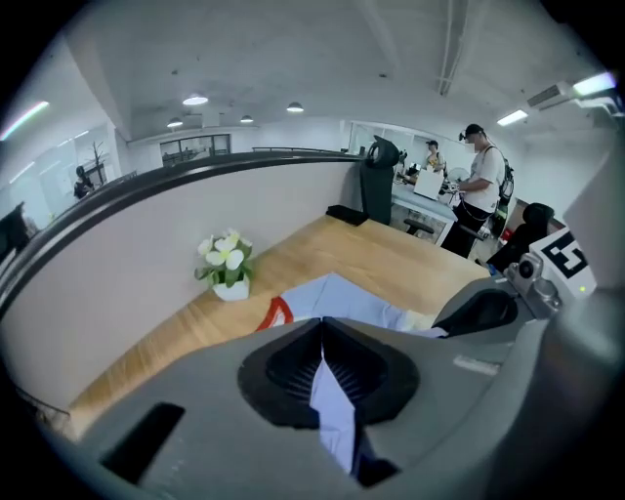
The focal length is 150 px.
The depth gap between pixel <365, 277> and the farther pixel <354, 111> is three hundred thirty-two centimetres.
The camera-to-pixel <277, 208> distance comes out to forty-one centimetres.
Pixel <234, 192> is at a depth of twenty-eight centimetres.
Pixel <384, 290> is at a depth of thirty-five centimetres.
